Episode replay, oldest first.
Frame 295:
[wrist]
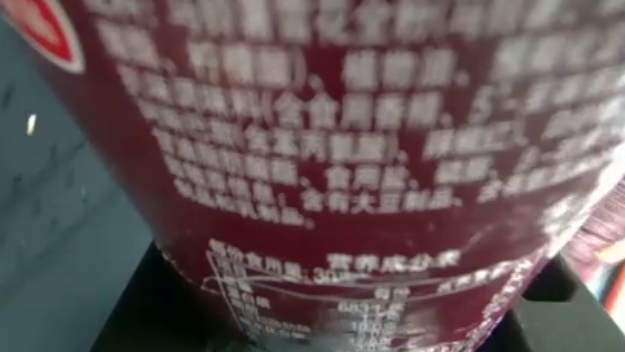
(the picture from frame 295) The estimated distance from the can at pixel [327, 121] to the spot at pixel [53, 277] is 32.0 cm.
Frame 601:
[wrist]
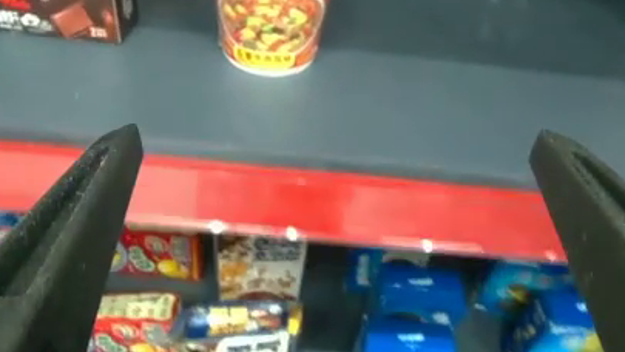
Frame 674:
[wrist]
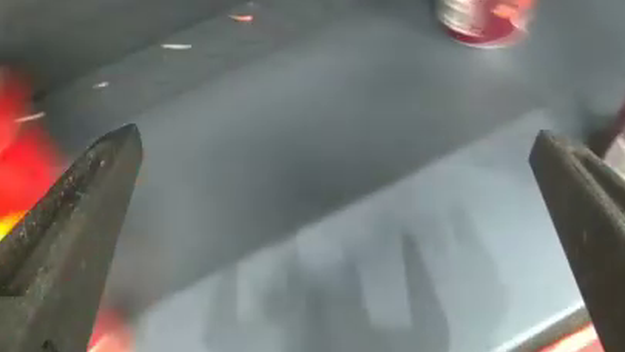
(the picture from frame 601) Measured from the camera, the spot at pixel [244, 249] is 59.4 cm away.
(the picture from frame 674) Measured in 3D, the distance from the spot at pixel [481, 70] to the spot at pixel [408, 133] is 8.1 cm.
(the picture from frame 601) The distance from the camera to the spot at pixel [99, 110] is 29.3 cm.
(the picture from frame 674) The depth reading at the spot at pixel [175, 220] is 35.2 cm.
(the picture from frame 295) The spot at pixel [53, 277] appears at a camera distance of 30.6 cm.
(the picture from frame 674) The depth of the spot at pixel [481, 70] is 38.6 cm.
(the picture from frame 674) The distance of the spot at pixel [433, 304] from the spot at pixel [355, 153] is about 11.7 cm.
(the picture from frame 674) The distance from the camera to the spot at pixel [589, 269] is 10.1 cm.
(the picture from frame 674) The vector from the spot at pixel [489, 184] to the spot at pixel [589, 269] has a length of 24.0 cm.
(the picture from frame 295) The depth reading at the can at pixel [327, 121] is 3.7 cm.
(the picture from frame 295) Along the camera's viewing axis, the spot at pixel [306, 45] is 3.3 cm out.
